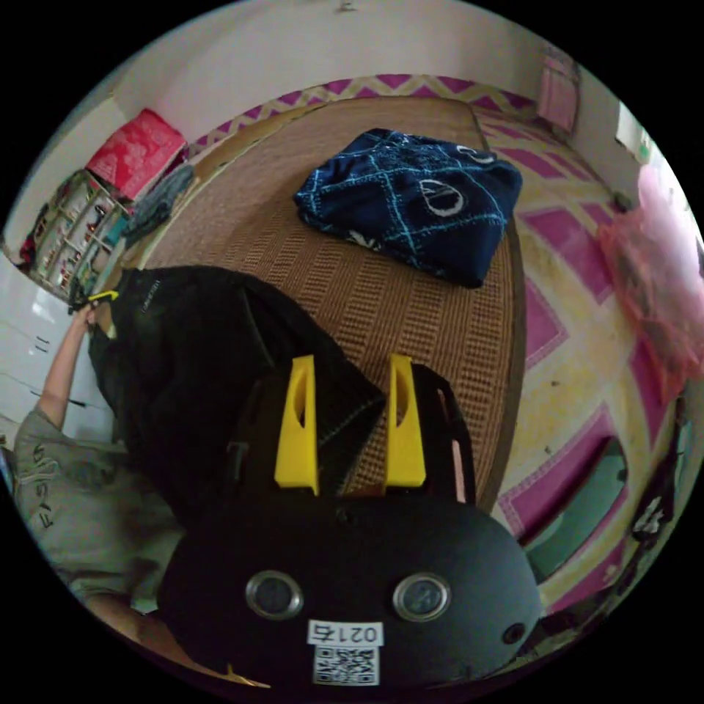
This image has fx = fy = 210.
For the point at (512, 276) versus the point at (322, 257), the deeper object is the point at (322, 257).
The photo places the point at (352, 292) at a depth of 228 millimeters.
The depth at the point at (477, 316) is 188 millimeters.
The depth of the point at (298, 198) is 234 millimeters.
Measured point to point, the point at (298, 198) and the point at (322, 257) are 98 millimeters apart.
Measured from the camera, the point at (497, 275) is 195 millimeters away.
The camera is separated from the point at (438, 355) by 187 millimeters.
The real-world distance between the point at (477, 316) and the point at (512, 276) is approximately 81 millimeters.
